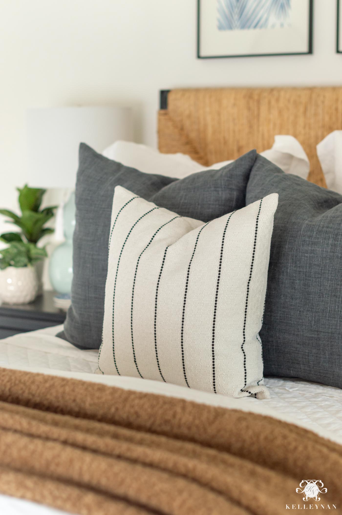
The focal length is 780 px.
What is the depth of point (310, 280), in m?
1.72
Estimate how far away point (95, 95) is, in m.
3.23
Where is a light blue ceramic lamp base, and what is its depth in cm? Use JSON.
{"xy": [64, 252], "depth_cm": 303.8}
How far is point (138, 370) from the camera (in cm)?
174.6
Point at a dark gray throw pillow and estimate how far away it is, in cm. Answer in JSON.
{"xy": [98, 222], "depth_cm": 202.9}
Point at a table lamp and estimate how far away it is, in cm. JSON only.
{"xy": [63, 163], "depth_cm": 288.9}
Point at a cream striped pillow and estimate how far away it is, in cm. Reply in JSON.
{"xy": [187, 295], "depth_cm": 166.8}
